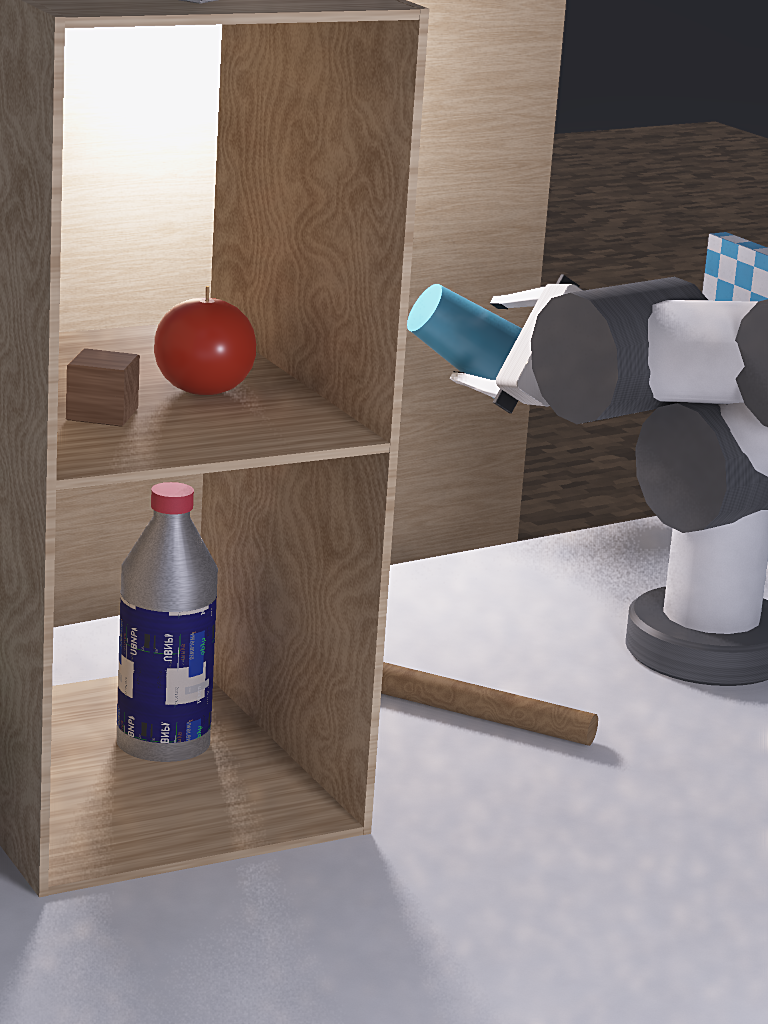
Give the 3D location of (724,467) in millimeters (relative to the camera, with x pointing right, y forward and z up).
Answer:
(264, 1935, 34)

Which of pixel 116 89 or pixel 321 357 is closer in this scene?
pixel 321 357

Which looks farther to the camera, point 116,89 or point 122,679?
point 116,89

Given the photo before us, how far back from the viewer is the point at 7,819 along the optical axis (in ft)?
5.466

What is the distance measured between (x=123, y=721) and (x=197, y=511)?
0.629m

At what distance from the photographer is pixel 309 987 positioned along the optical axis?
154.4 cm

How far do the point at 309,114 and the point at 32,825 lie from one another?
50.7cm

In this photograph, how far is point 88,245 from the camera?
2256mm

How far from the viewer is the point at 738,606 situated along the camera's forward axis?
201.5 cm

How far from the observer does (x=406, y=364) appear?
2.501 metres

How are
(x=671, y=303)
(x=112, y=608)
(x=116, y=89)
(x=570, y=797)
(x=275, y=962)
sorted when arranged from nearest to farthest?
(x=275, y=962), (x=570, y=797), (x=671, y=303), (x=116, y=89), (x=112, y=608)

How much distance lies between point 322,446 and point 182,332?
0.131 meters

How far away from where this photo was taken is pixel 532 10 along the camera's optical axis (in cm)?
244.1

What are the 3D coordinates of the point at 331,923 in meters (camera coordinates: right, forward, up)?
(-0.034, 1.619, -0.266)

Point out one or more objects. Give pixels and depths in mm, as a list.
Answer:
- cup (462, 332): 2214 mm

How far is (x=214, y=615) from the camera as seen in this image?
70.62 inches

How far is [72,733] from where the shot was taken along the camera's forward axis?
1839 mm

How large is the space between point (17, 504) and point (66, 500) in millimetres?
760
